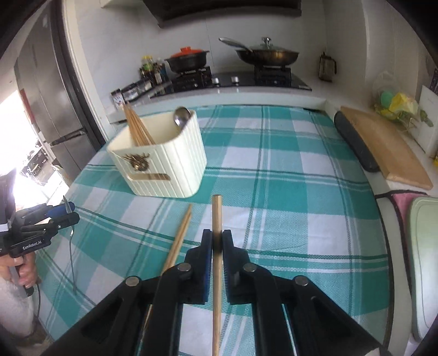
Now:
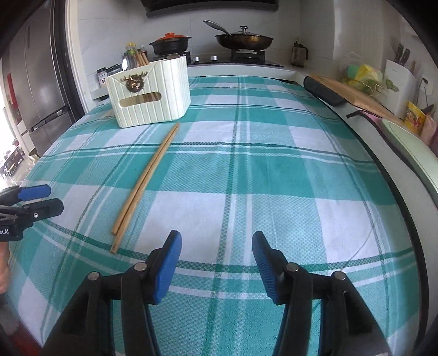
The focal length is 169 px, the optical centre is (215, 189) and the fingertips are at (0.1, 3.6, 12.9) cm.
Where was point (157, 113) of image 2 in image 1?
[169, 191]
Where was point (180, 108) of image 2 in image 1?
[193, 186]
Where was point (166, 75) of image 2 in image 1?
[171, 159]
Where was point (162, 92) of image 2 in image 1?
[170, 174]
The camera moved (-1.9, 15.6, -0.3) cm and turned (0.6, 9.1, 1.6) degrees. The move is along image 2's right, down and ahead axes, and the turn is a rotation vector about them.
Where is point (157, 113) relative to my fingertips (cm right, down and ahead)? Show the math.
Same point in image 1: (169, 191)
Lens distortion: too large to triangulate
Depth by eye ≈ 28.8 cm
Right of the camera ≈ -11.3 cm
Down from the camera ≈ -14.6 cm
Offset = (right, down, depth) - fingertips = (-11.3, -14.6, 28.8) - (0.1, 3.6, 12.9) = (-11.4, -18.2, 15.9) cm
Would closing now pinch that exact spot? no
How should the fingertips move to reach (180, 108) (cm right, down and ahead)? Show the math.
Same point in image 1: (193, 186)
Lens distortion: too large to triangulate
Depth by eye ≈ 29.5 cm
Right of the camera ≈ -6.9 cm
Down from the camera ≈ -15.7 cm
Offset = (right, down, depth) - fingertips = (-6.9, -15.7, 29.5) - (0.1, 3.6, 12.9) = (-7.0, -19.3, 16.6) cm
Would closing now pinch that exact spot? no
